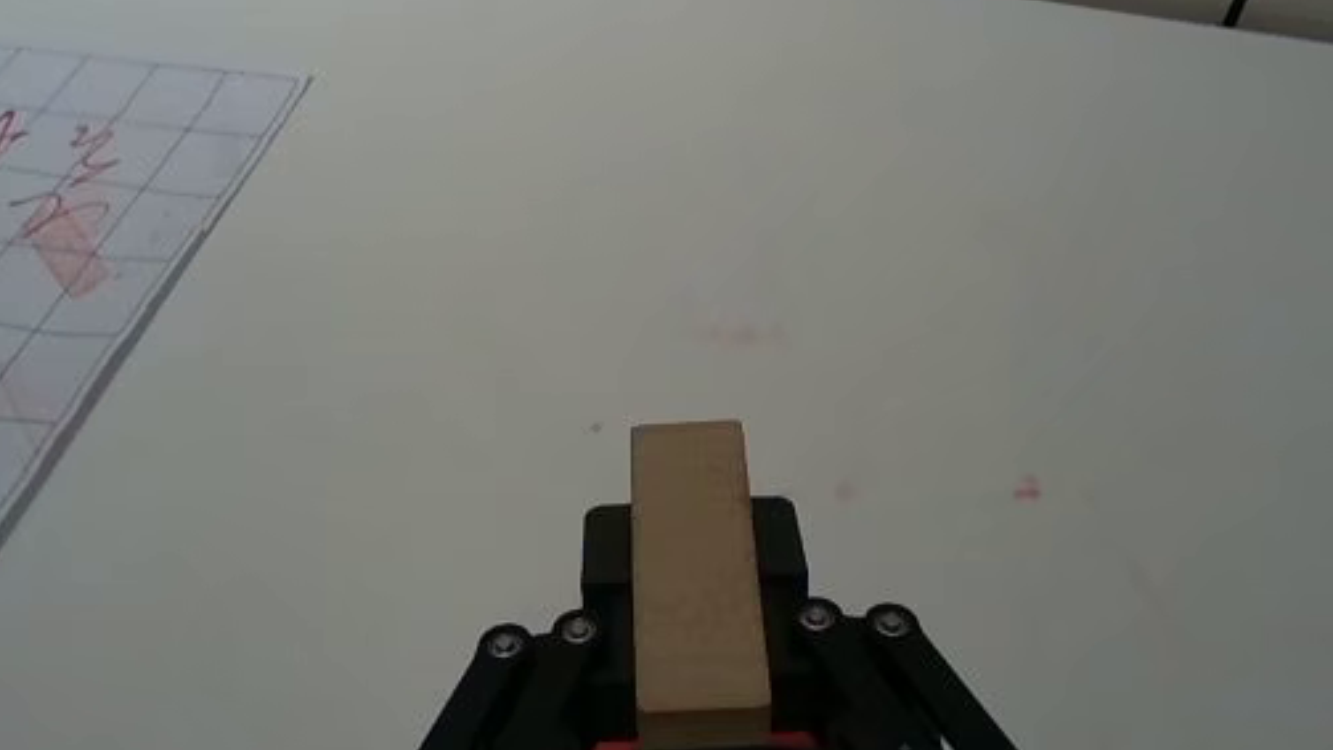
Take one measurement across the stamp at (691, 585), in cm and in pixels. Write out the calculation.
Physical span ≈ 1.8 cm
Edges: (631, 589), (761, 582)
Apparent span = √((761 − 631)² + (589 − 582)²) = 130 px
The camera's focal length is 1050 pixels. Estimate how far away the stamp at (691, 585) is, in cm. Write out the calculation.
Depth = focal length × physical span ÷ apparent span = 1050 × 1.8 ÷ 130 = 14.5 cm
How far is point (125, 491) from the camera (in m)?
0.26
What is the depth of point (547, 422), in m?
0.28
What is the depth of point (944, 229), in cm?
33.0
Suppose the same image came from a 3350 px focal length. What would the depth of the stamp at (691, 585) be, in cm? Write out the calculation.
Depth = focal length × physical span ÷ apparent span = 3350 × 1.8 ÷ 130 = 46.4 cm
